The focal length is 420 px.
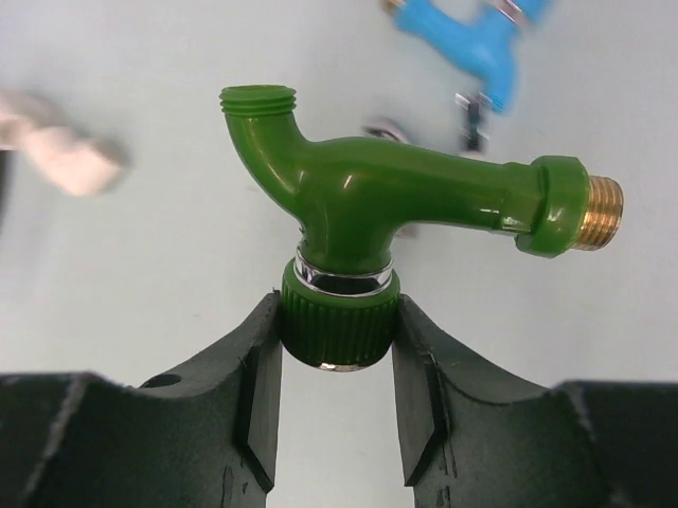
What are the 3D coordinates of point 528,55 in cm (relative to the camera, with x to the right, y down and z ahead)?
(12.2, -13.3, 27.1)

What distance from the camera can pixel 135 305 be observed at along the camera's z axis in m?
0.331

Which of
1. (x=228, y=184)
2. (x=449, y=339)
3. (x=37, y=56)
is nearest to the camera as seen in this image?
(x=449, y=339)

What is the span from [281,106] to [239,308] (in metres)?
0.226

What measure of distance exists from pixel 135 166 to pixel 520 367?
32.5 cm

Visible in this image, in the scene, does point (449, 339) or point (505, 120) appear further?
point (505, 120)

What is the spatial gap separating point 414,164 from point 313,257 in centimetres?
3.9

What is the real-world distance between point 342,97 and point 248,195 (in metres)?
0.099

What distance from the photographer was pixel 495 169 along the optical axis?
0.112 metres

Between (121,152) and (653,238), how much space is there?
389 millimetres

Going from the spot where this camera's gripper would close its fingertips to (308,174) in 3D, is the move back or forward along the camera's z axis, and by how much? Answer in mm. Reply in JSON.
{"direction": "back", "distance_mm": 38}

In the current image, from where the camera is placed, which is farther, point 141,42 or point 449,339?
point 141,42

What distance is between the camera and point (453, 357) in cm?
8.9

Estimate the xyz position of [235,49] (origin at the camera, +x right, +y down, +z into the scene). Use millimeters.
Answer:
(-81, -156, 310)

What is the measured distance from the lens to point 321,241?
118 millimetres

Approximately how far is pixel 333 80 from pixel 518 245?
0.732 ft

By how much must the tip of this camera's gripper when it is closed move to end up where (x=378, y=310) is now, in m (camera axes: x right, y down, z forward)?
(0.011, -0.001, -0.028)

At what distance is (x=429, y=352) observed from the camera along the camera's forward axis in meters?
0.092

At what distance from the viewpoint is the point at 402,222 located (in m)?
0.116

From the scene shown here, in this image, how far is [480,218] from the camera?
112 mm

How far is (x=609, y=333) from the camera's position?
0.265 m

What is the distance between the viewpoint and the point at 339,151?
111 mm

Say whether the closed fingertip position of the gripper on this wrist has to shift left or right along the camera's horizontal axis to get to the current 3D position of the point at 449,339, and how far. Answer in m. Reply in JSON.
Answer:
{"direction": "right", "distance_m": 0.028}

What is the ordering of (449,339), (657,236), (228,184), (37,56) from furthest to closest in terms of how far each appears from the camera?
(37,56)
(228,184)
(657,236)
(449,339)

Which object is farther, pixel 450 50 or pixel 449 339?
pixel 450 50

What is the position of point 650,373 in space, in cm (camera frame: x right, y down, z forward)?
(19.6, 7.4, 26.1)

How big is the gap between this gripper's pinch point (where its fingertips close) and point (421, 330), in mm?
47
